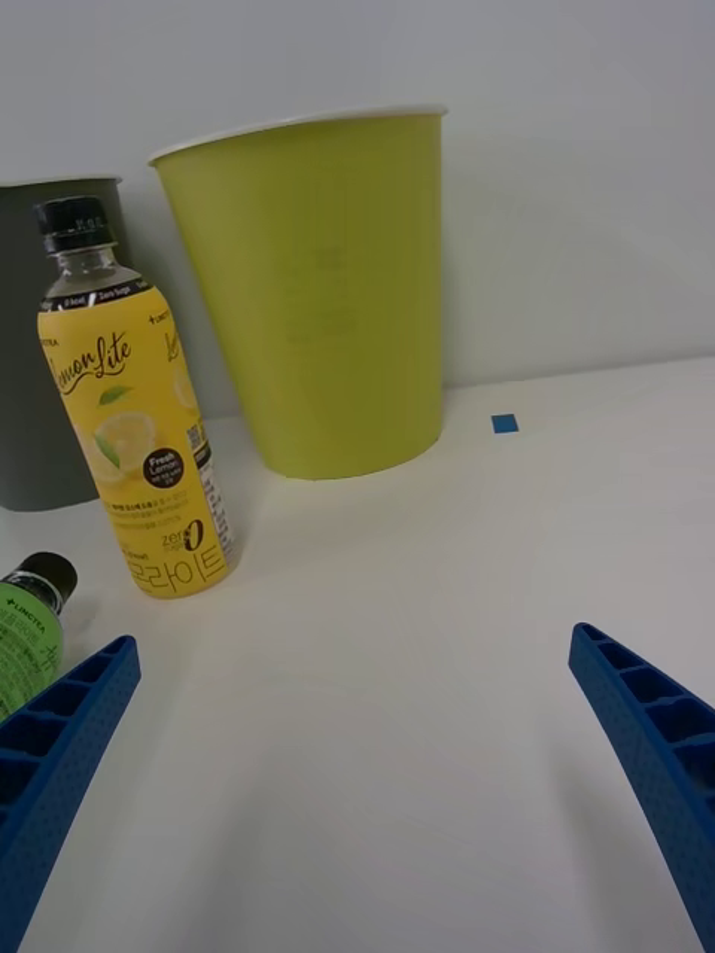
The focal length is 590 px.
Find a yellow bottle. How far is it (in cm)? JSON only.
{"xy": [118, 359], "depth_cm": 27.1}
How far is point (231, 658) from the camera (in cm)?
28.1
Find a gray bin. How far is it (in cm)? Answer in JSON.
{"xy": [37, 451], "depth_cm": 43.9}
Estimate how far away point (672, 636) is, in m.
0.251
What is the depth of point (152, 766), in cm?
23.3
